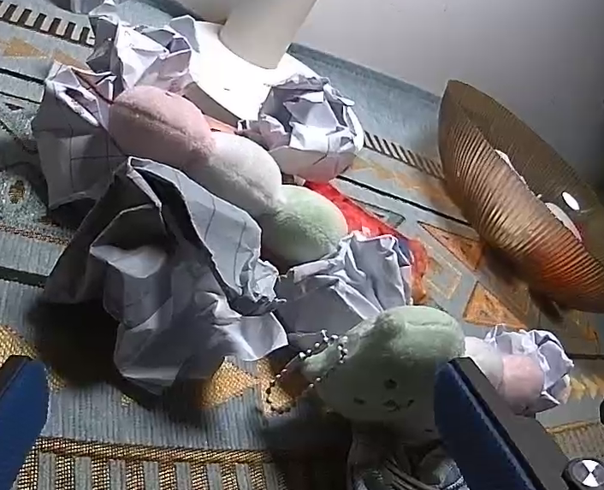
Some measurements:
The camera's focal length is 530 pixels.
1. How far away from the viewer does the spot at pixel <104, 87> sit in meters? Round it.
Roughly 0.20 metres.
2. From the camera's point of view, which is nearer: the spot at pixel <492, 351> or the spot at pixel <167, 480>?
The spot at pixel <167, 480>.
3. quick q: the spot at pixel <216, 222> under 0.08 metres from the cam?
No.
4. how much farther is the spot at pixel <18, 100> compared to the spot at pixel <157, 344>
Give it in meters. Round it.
Roughly 0.06 metres.
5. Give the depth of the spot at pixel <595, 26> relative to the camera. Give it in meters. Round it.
Roughly 0.52 metres.
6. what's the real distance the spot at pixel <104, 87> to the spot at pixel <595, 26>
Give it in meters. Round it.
Roughly 0.57 metres.
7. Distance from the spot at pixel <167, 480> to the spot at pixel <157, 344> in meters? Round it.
Roughly 0.04 metres.
